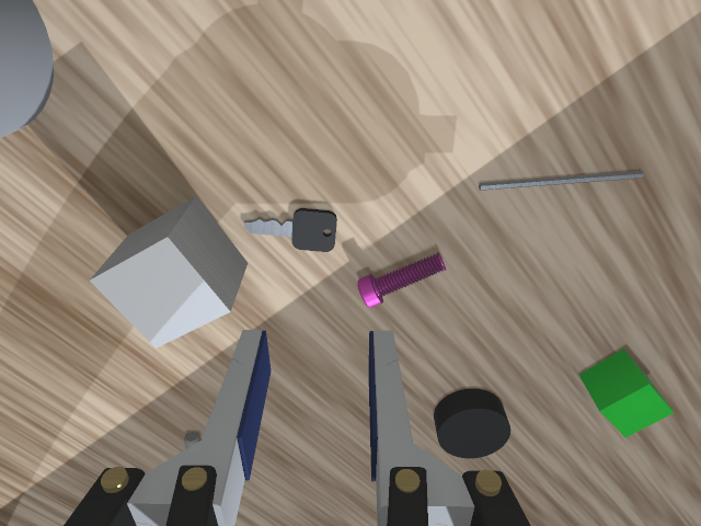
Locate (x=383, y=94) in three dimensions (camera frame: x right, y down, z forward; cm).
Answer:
(1.4, -6.9, 20.3)

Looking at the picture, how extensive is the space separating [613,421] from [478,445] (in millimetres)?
74

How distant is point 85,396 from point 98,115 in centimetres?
16.9

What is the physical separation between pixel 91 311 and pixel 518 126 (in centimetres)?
22.9

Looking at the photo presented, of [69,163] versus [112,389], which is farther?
[112,389]

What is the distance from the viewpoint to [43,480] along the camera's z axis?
0.33m

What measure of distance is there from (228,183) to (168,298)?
5.7cm

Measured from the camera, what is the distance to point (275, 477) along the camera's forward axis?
0.33 metres

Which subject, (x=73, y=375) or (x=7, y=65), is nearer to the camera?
(x=7, y=65)

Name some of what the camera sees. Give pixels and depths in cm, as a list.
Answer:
- cube (173, 274): 19.9 cm
- bolt (398, 279): 23.5 cm
- key (301, 229): 23.1 cm
- cap (471, 423): 27.8 cm

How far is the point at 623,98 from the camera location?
0.20m

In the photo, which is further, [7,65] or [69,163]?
[69,163]

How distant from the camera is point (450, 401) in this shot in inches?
11.15

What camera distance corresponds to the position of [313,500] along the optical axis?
33.9 cm

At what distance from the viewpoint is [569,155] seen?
0.22 meters

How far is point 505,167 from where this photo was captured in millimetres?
219

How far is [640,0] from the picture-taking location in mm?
186

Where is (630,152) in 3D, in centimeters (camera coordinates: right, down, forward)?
(12.2, -4.8, 21.5)
